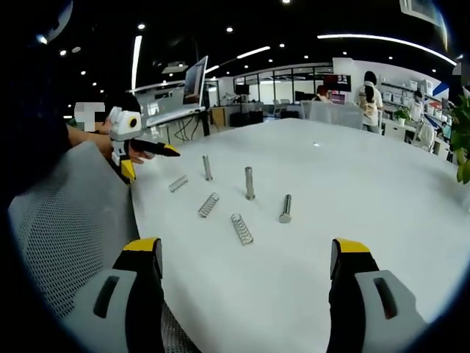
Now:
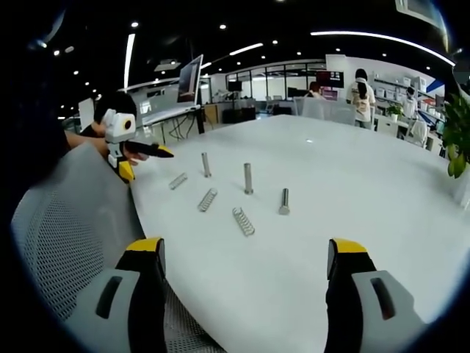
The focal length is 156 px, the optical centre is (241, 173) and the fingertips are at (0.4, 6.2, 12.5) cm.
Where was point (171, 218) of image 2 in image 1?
[170, 221]
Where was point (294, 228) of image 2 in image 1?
[295, 236]
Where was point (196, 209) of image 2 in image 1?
[196, 214]
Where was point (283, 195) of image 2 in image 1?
[285, 202]
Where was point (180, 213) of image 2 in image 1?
[179, 217]
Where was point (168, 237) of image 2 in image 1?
[166, 240]
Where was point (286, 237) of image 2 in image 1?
[285, 247]
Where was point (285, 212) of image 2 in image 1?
[286, 220]
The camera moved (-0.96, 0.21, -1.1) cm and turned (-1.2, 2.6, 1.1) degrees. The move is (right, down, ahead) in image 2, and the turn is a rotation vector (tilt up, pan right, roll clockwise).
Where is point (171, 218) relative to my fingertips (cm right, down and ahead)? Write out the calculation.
Match in image 1: (170, 221)
Lens distortion: too large to triangulate
Estimated depth ≈ 23.7 cm
Right of the camera ≈ -11.9 cm
Down from the camera ≈ 7.5 cm
From the fingertips = (right, down, depth) - fingertips = (-11.9, 7.5, 23.7) - (0.4, 6.2, 12.5) = (-12.3, 1.3, 11.2) cm
Between the fingers? no
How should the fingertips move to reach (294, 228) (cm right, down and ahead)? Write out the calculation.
Match in image 1: (295, 236)
Lens distortion: small
With the camera's turn undone = (295, 236) rotated by (1.2, -2.6, -1.1) degrees = (288, 230)
Shift in x = 288 - 294 = -6 px, too small to triangulate
Estimated depth ≈ 20.3 cm
Right of the camera ≈ 7.4 cm
Down from the camera ≈ 7.8 cm
From the fingertips = (right, down, depth) - fingertips = (7.4, 7.8, 20.3) - (0.4, 6.2, 12.5) = (7.0, 1.6, 7.8) cm
Between the fingers? no
